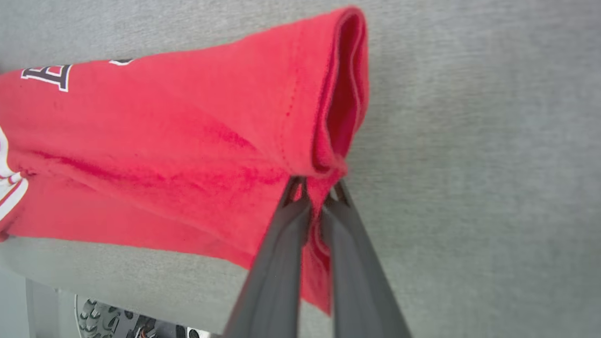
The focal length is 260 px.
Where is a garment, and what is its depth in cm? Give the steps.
Location: (149, 146)
Edges: (156, 54), (185, 251)
Size in the image = √((185 - 156)² + (251 - 54)²) = 199 px
Physical size ≈ 13.2 cm
Distance from the camera = focal length · physical size / size in the image = 260 · 13.2 / 199 = 17.2 cm
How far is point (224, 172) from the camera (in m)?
0.16
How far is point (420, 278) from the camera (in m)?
0.14
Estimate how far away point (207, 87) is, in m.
0.14
